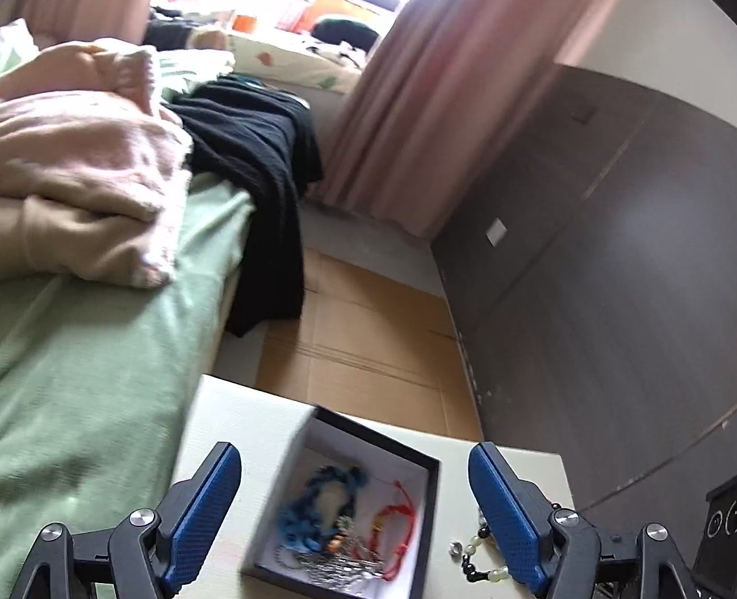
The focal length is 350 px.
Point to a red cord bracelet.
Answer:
[398,527]

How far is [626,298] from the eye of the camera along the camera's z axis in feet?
2.225

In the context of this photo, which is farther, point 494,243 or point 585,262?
point 494,243

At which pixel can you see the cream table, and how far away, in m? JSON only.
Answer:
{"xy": [231, 417], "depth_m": 0.239}

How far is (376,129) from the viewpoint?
4.279ft

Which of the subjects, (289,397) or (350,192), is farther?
(350,192)

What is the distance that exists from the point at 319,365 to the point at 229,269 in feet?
1.671

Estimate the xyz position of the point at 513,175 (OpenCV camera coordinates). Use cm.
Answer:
(57.7, -51.3, 126.5)

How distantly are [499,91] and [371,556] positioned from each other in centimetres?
154.1

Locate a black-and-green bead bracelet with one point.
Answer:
[481,556]

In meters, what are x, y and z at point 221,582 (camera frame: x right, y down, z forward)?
(-0.090, 0.170, 0.147)

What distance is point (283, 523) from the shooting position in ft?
0.599

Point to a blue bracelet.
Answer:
(313,510)

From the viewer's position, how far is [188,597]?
0.426ft

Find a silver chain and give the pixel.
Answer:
[336,568]

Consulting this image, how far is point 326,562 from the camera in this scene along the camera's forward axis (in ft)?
0.595

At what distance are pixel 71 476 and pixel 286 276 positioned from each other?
68.0cm

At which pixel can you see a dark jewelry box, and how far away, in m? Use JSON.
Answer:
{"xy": [410, 596], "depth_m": 0.153}

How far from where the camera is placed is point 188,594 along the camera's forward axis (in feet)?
0.429

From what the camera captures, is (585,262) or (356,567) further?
(585,262)

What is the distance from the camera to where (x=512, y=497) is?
79 mm

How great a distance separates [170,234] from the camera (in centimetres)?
33.5

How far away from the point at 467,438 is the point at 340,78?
143.1 cm
